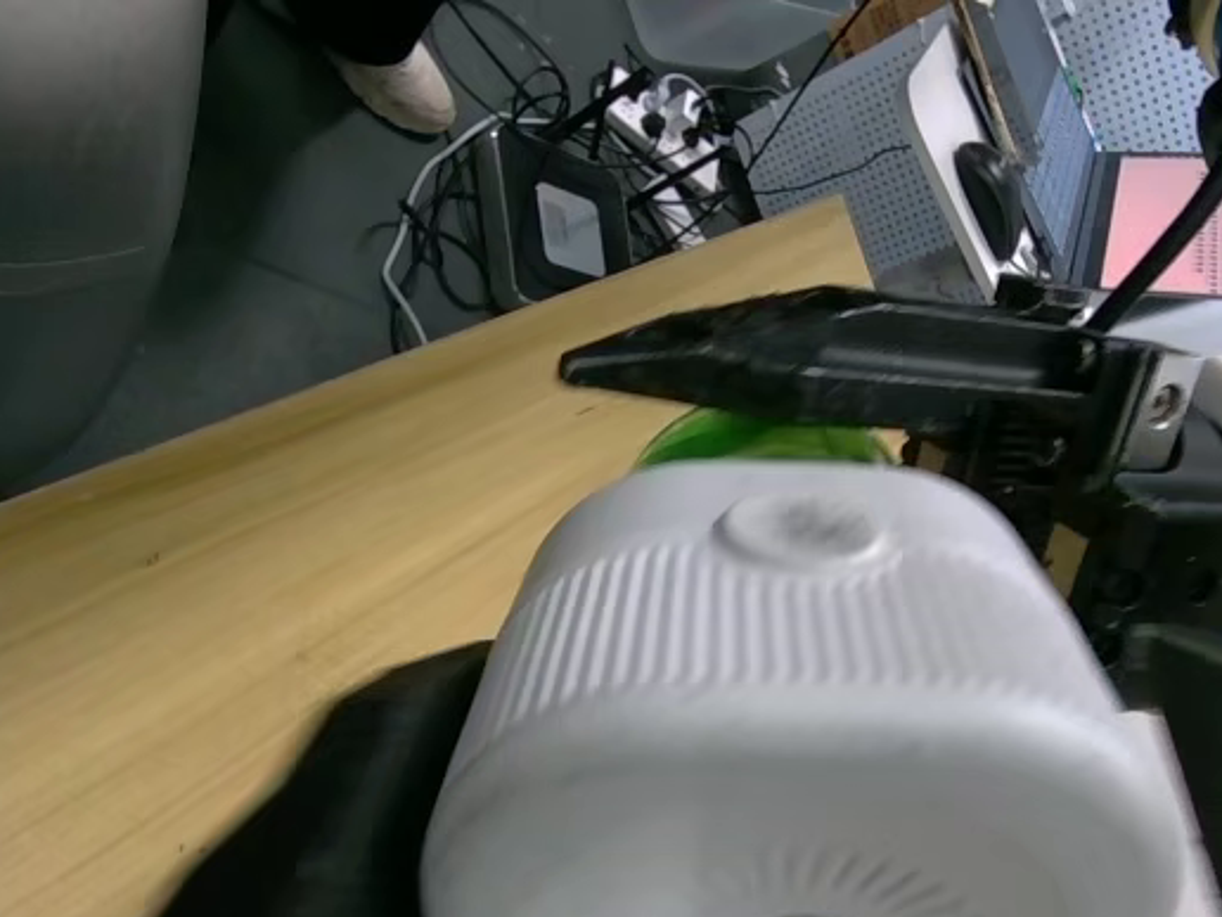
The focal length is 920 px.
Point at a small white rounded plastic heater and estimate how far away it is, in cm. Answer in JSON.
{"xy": [806, 842], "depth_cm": 6.5}
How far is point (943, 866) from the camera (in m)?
0.066
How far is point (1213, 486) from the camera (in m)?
0.137
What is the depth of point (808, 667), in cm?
6.6
